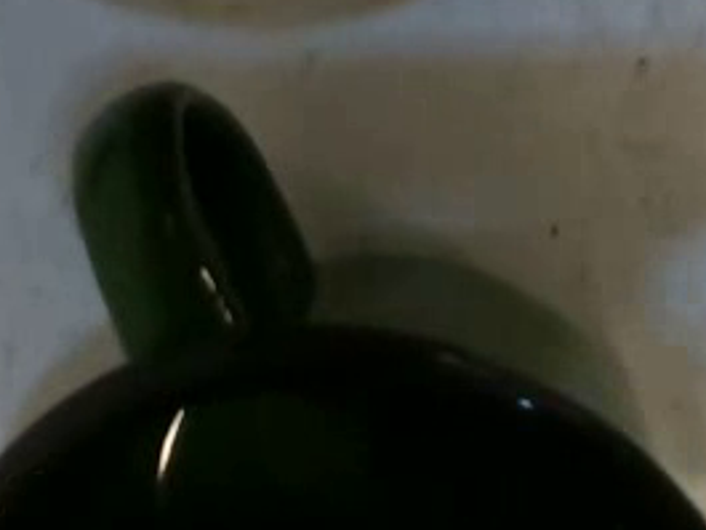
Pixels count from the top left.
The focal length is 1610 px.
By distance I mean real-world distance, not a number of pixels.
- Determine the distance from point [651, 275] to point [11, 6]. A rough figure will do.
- Just about 10 centimetres.
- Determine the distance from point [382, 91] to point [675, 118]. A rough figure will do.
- Just about 4 centimetres.
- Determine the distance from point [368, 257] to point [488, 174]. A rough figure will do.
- Just about 2 centimetres.
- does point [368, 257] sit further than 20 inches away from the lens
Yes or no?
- no
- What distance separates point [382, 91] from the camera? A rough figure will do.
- Its depth is about 22 centimetres.
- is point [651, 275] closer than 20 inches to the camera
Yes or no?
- yes
